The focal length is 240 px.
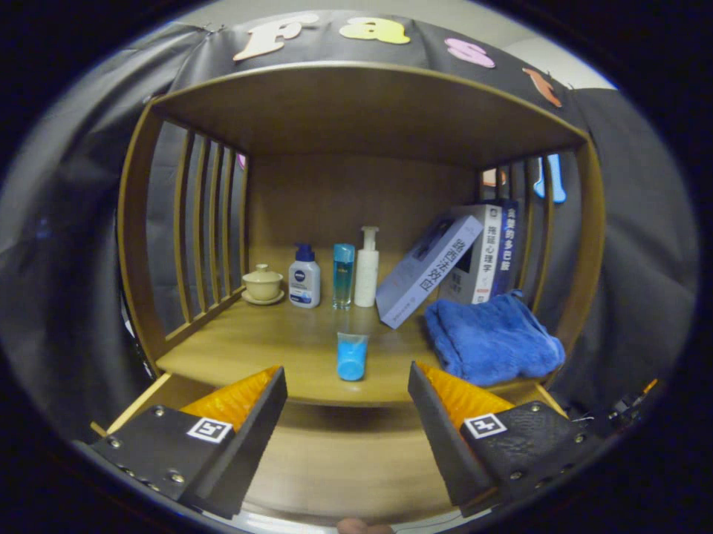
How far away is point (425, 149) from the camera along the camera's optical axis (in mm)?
412

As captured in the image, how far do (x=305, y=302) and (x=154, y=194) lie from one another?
0.515 m

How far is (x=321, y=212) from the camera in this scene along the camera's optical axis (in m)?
0.517

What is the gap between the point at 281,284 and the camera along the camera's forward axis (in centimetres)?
54.5

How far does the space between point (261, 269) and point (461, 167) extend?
521mm

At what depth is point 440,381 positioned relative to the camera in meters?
0.119

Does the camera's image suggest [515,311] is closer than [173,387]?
No

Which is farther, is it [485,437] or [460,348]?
[460,348]

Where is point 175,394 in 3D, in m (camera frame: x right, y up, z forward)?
(-0.238, -0.190, 0.208)

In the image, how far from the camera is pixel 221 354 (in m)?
0.269

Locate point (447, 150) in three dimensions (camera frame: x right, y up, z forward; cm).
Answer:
(17.8, 26.1, 39.9)

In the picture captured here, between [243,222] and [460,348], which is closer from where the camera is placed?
[460,348]

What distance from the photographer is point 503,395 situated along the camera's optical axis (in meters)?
0.215

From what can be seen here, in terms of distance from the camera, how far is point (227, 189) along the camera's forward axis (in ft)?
1.289

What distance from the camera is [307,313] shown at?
1.448 feet

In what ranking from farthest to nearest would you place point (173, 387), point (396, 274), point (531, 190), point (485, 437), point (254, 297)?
point (396, 274)
point (254, 297)
point (531, 190)
point (173, 387)
point (485, 437)

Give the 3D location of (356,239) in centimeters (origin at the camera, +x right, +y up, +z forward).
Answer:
(-0.1, 6.9, 53.3)

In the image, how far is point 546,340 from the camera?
0.745 feet

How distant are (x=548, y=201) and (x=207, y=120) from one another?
20.48 inches

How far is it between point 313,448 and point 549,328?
3.043 ft

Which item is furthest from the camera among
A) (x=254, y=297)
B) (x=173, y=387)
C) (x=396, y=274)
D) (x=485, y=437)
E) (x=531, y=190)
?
(x=396, y=274)

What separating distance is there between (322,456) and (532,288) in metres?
0.413

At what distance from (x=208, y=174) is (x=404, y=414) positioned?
569 mm
